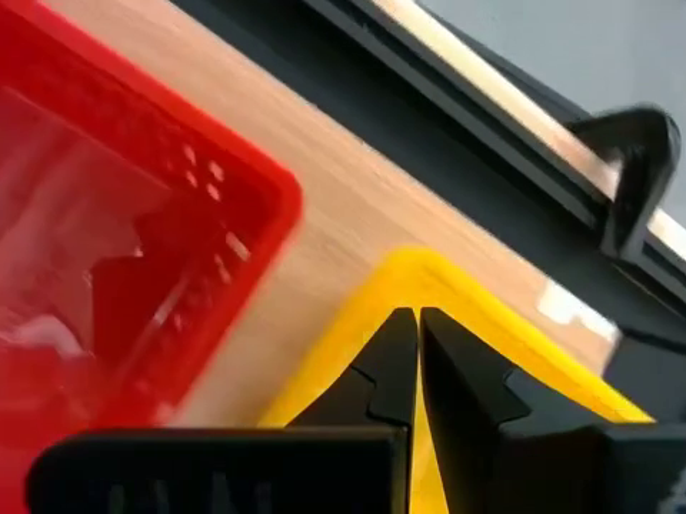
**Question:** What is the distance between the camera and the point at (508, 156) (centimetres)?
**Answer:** 21.1 centimetres.

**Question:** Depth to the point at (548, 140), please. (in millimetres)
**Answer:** 216 millimetres.

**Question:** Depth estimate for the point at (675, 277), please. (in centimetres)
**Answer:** 23.7 centimetres.

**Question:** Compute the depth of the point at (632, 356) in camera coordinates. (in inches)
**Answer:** 9.3 inches.

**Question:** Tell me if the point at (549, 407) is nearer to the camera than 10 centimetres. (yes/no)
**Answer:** Yes.

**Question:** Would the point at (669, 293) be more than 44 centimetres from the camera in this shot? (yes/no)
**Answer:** No.

